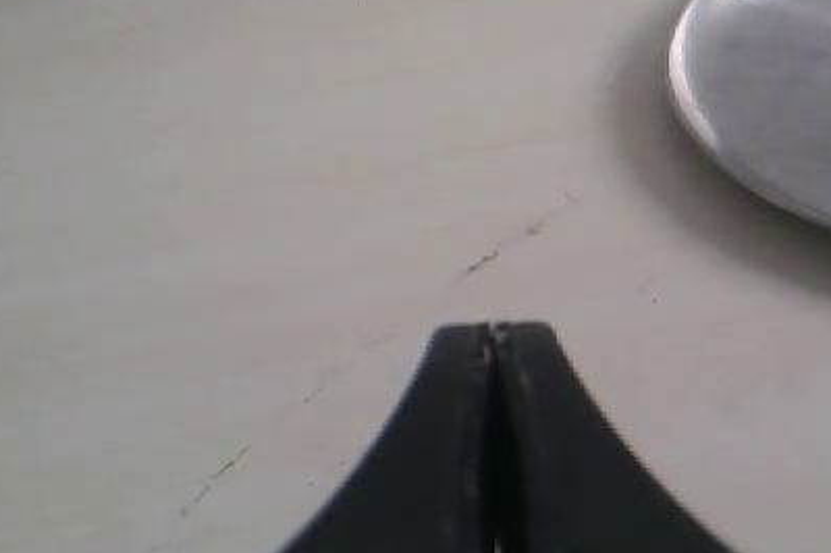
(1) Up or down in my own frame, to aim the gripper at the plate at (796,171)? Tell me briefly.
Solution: It's down.
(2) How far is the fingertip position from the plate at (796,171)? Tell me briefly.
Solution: It's 29.8 cm.
